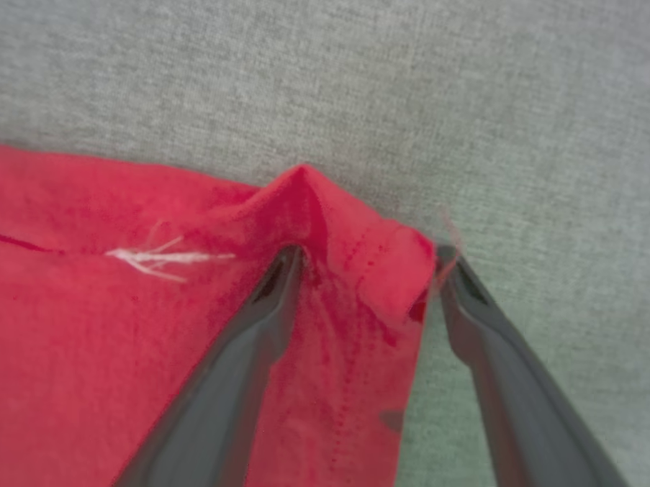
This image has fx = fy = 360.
[request] Now find how far the surface at (474, 108) is from the surface at (209, 185).
[reply] 7.2 centimeters.
[request] how far the surface at (104, 321) from the surface at (577, 212)
[reply] 13.2 centimeters.
[request] What's the distance to the surface at (337, 56) from the camera position?
[reply] 8.8 centimeters.
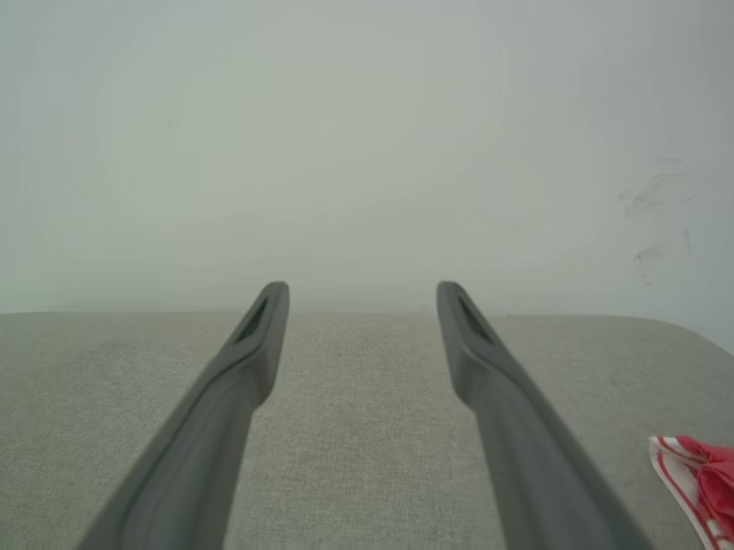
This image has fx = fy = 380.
[request] Now find how far the surface at (254, 355) is from the surface at (646, 477).
[reply] 30.1 centimeters.
[request] how far the surface at (335, 211) from the surface at (510, 431)
[reply] 57.0 centimeters.
[request] What's the distance to the surface at (53, 498) from the camera position?
[reply] 25.0 centimeters.
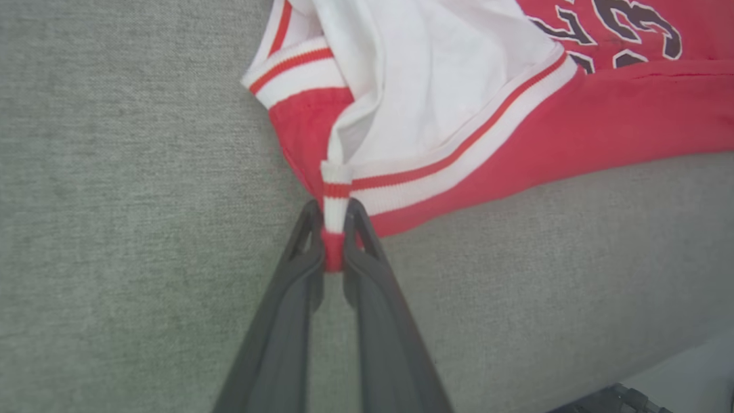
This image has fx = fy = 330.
[request] Now find how far the surface at (127, 269) is from the surface at (426, 34).
[reply] 13.0 centimeters.
[request] how far the surface at (2, 279) from the surface at (208, 30)
[reply] 11.4 centimeters.
[request] What's the distance to the surface at (2, 279) from the camera position?
[reply] 9.8 centimeters.
